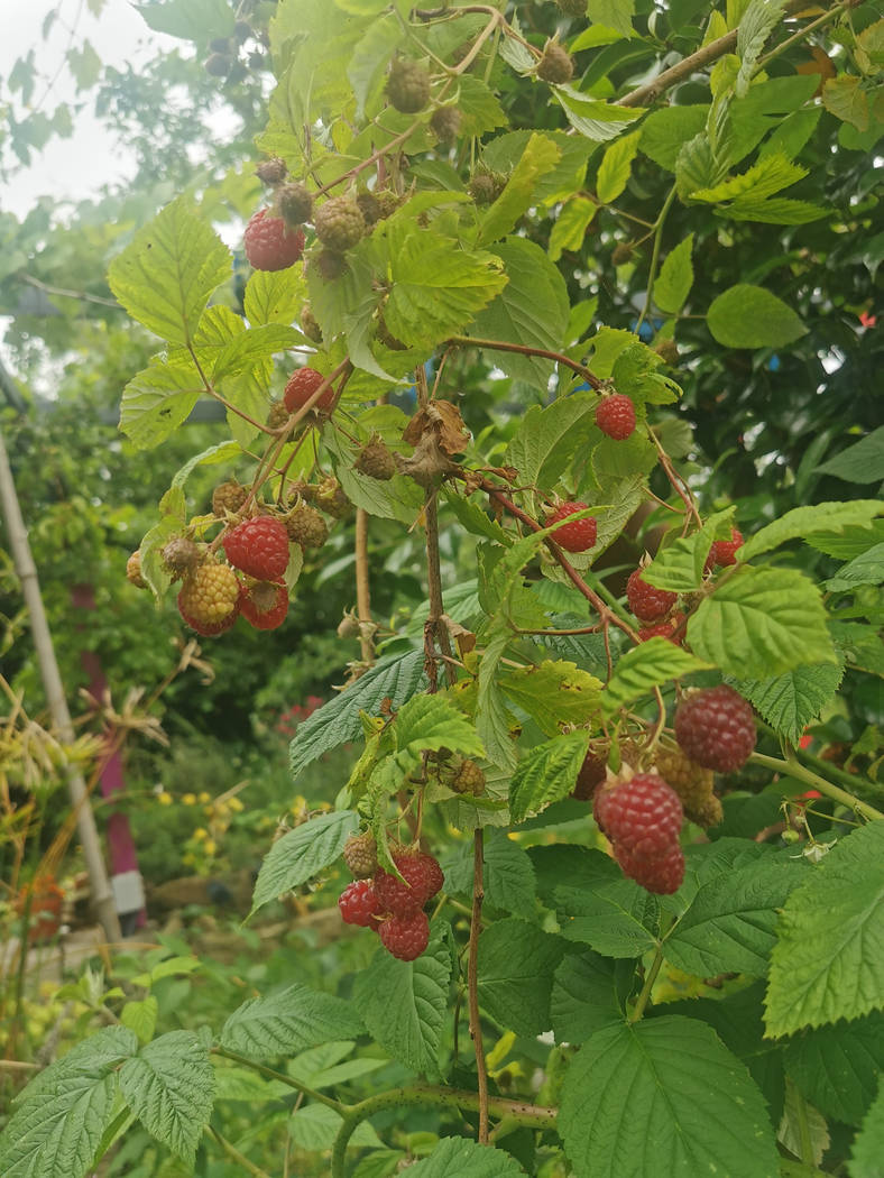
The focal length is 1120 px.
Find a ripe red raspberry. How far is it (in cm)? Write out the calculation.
Pixel: (716, 728)
Edge pixels: (699, 691), (735, 770)
Size in the image = √((735 - 699)² + (770 - 691)²) = 87 px
Actual size ≈ 2.0 cm
Depth = focal length · actual size / size in the image = 1120 · 2.0 / 87 = 25.7 cm
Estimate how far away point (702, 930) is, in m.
0.34
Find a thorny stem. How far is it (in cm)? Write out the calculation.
Pixel: (473, 983)
Edge pixels: (479, 827), (479, 1143)
Size in the image = 1143 - 827 = 316 px
Actual size ≈ 9.0 cm
Depth = focal length · actual size / size in the image = 1120 · 9.0 / 316 = 31.9 cm
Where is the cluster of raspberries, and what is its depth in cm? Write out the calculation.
Pixel: (392, 896)
Edge pixels: (362, 835), (419, 956)
Size in the image = √((419 - 362)² + (956 - 835)²) = 134 px
Actual size ≈ 3.8 cm
Depth = focal length · actual size / size in the image = 1120 · 3.8 / 134 = 31.8 cm
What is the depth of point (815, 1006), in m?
0.28
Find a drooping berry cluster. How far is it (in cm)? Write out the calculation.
Pixel: (643, 828)
Edge pixels: (622, 774), (669, 893)
Size in the image = √((669 - 622)² + (893 - 774)²) = 128 px
Actual size ≈ 2.9 cm
Depth = focal length · actual size / size in the image = 1120 · 2.9 / 128 = 25.4 cm
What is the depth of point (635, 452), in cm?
35.8
